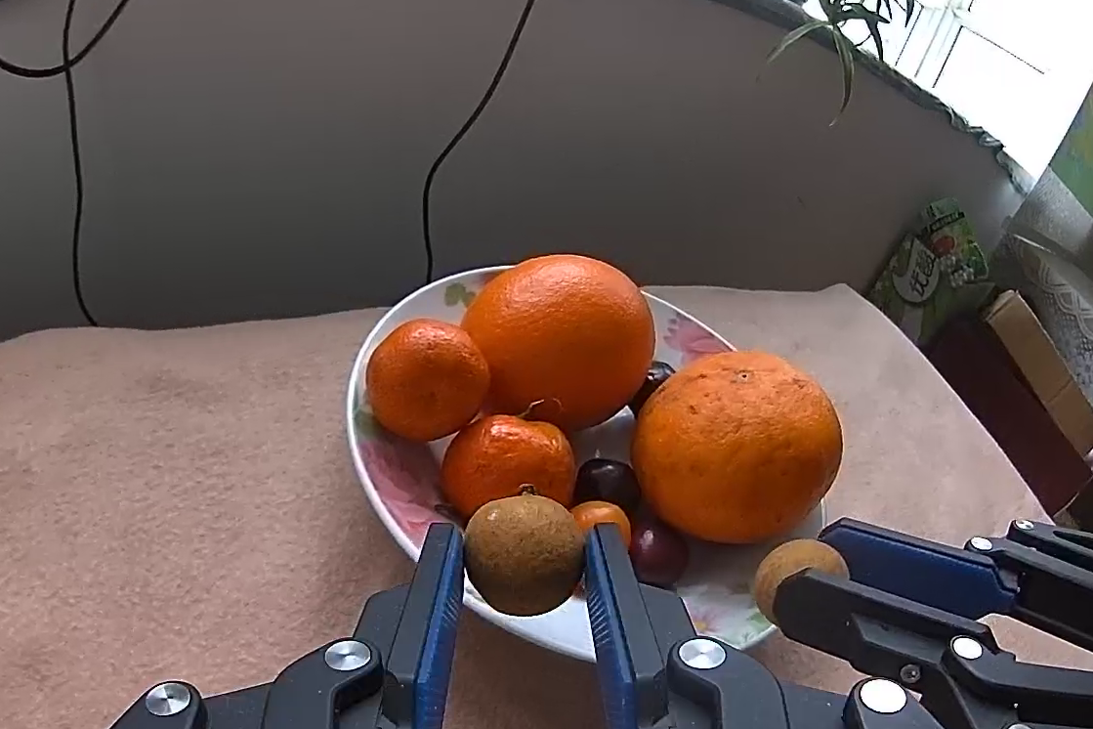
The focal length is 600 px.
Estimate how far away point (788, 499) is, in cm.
16.9
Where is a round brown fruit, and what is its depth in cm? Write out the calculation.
Position in the image: (523, 541)
Edge pixels: (509, 497), (540, 613)
Size in the image = √((540 − 509)² + (613 − 497)²) = 120 px
Actual size ≈ 2.5 cm
Distance = focal length × actual size / size in the image = 600 × 2.5 / 120 = 12.5 cm
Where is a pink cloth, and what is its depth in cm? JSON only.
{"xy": [77, 541], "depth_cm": 14.5}
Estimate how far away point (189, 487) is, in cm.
17.4
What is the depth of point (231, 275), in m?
0.354
